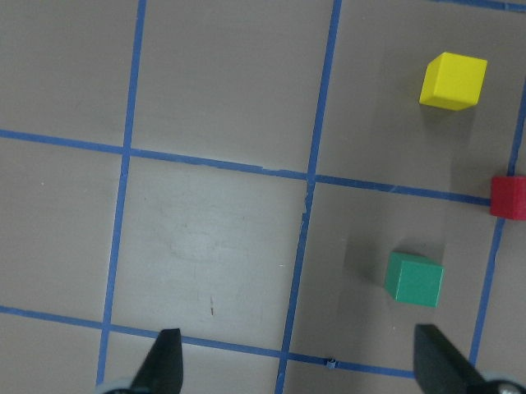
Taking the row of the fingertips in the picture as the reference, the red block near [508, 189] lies above it.
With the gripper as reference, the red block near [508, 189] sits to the right.
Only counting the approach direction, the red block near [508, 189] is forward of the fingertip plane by 0.286 m.
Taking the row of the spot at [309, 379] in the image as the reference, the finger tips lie above it.
